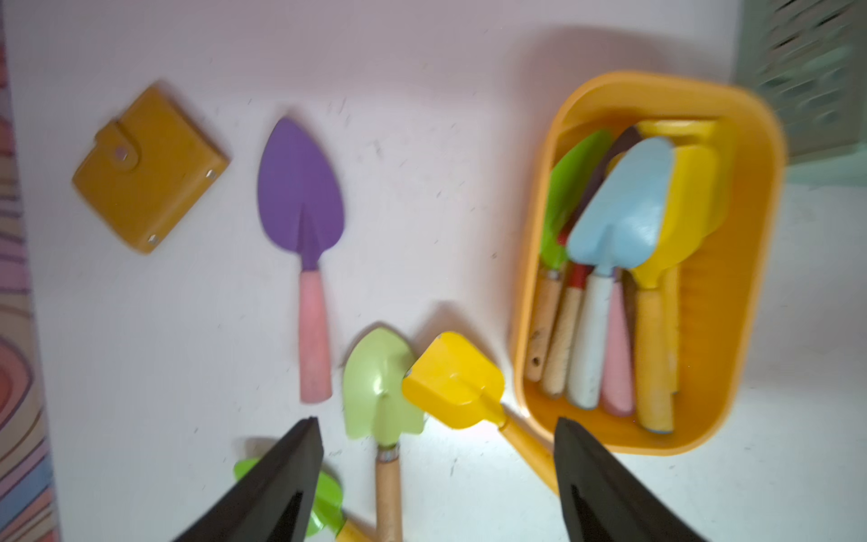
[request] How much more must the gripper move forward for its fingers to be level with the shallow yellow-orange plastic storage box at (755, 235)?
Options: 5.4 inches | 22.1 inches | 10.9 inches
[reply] 5.4 inches
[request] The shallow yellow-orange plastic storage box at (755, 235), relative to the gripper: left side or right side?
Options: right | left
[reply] right
